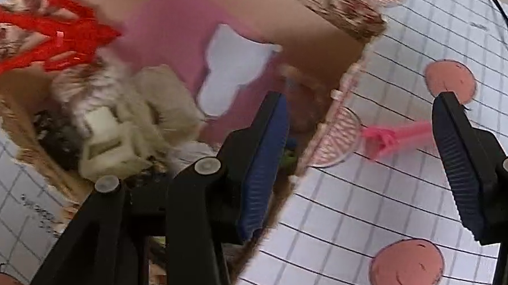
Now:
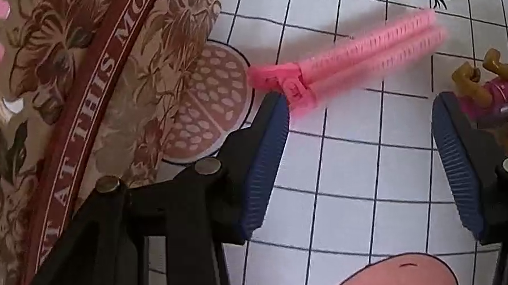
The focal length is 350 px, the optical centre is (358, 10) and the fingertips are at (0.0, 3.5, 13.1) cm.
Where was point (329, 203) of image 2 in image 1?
[389, 202]
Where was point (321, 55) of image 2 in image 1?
[402, 126]
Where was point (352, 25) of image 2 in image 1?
[417, 115]
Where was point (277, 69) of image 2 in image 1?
[379, 128]
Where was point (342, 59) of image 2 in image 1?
[413, 131]
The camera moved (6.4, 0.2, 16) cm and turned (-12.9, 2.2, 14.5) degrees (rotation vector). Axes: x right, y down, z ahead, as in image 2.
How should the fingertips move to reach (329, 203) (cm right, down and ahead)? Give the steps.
In image 1: (389, 202)
Lens distortion: too large to triangulate
Depth ≈ 14.8 cm
Right of the camera ≈ -1.4 cm
Down from the camera ≈ 9.2 cm
Offset = (right, down, depth) - fingertips = (-1.4, 9.2, 14.8) - (0.0, 3.5, 13.1) = (-1.4, 5.7, 1.7) cm
Is that point where the fingertips would close? no
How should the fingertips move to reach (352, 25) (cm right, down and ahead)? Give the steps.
In image 1: (417, 115)
Lens distortion: too large to triangulate
Depth ≈ 20.1 cm
Right of the camera = (x - centre x) · depth / focal length = (352 - 358) · 20.1 / 350 = -0.3 cm
Down from the camera = (y - centre y) · depth / focal length = (25 - 10) · 20.1 / 350 = 0.9 cm
Offset = (right, down, depth) - fingertips = (-0.3, 0.9, 20.1) - (0.0, 3.5, 13.1) = (-0.3, -2.6, 7.0) cm
Is that point where the fingertips would close? no
